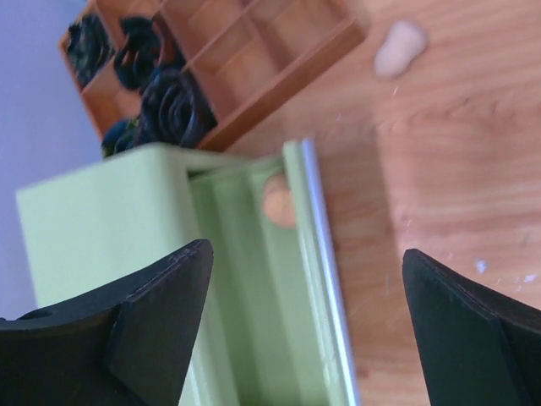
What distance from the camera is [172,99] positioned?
43.0 centimetres

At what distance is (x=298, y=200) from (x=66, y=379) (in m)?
0.215

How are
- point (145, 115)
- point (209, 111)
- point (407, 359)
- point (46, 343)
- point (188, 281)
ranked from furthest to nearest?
point (145, 115) → point (209, 111) → point (407, 359) → point (188, 281) → point (46, 343)

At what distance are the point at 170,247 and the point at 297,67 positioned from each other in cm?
21.3

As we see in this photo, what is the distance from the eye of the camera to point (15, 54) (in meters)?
0.515

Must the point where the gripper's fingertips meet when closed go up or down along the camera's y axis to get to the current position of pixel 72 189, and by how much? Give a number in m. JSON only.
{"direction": "up", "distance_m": 0.031}

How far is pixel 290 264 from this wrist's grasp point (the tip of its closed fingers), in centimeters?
19.4

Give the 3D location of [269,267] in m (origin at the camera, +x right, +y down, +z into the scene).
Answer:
(0.000, 0.062, 0.349)

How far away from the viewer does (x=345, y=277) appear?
0.395 metres

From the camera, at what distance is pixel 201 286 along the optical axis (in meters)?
0.139

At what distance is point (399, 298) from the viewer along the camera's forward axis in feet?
1.204

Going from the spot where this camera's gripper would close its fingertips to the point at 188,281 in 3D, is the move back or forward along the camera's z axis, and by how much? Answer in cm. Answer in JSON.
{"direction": "back", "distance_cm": 2.4}

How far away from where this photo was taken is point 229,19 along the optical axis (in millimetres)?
447

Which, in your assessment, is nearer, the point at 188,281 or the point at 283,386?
the point at 188,281

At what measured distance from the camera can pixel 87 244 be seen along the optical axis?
300 mm

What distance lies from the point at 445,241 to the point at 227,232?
21.4cm

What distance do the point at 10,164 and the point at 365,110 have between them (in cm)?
44.7

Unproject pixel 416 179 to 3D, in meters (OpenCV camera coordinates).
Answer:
(0.147, -0.023, 0.354)

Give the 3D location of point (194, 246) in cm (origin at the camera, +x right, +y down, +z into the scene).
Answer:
(-2.7, 1.6, 13.7)

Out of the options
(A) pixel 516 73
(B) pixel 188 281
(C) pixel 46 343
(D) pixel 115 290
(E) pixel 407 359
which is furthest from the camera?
(E) pixel 407 359

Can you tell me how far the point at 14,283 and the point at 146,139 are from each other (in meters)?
0.252

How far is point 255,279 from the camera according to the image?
1.165 ft

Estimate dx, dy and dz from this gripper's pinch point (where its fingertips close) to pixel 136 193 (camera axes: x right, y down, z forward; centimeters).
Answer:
(-11.4, -2.7, 13.6)

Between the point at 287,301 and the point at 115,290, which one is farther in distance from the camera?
the point at 287,301

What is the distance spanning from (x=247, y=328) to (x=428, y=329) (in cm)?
27.1

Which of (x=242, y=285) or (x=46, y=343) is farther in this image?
(x=242, y=285)

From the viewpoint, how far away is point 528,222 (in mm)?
307
